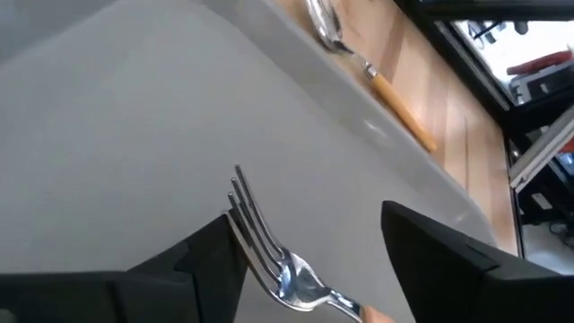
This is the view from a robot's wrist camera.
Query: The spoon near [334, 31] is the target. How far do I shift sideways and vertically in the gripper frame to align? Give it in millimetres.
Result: The alignment correction needed for the spoon near [334, 31] in the tool frame is 26 mm right and 77 mm up.
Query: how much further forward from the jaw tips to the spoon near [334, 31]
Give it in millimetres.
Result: Approx. 169 mm.
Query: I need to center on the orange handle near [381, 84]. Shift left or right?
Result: Right!
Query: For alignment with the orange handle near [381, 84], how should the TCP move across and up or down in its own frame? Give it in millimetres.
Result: Move the gripper 70 mm right and 34 mm up.
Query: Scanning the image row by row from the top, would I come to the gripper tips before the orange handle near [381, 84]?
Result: No.
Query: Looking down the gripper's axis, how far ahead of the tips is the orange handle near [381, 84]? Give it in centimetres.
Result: It's 16.9 cm.
